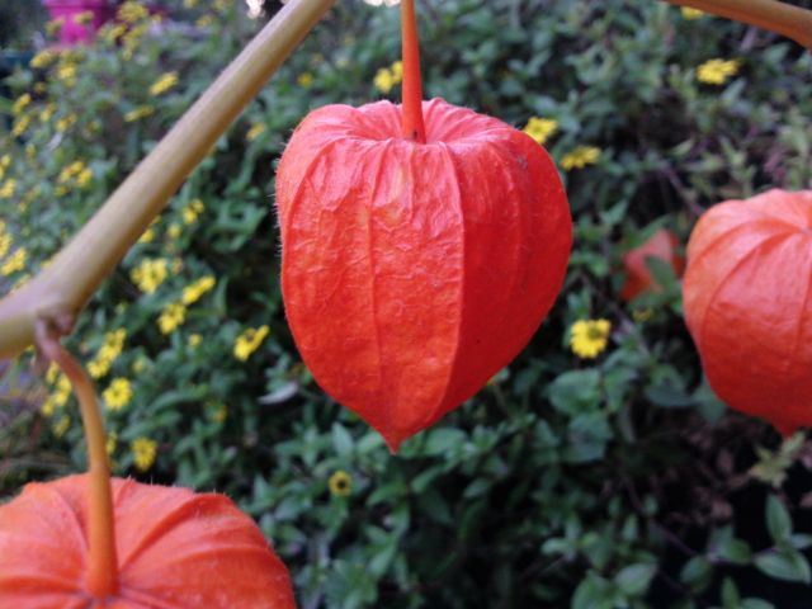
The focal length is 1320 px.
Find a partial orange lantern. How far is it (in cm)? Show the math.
Position in the image: (640, 264)
Edges: (621, 297), (675, 235)
Size in the image = √((675 − 621)² + (297 − 235)²) = 82 px
Actual size ≈ 2.6 cm
Distance = focal length × actual size / size in the image = 1320 × 2.6 / 82 = 41.9 cm
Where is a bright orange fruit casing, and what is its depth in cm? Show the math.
Position in the image: (416, 256)
Edges: (391, 447), (437, 99)
Size in the image = √((437 − 391)² + (447 − 99)²) = 351 px
Actual size ≈ 5.3 cm
Distance = focal length × actual size / size in the image = 1320 × 5.3 / 351 = 19.9 cm
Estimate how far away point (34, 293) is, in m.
0.161
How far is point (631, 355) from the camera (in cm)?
38.5
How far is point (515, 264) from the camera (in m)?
0.199
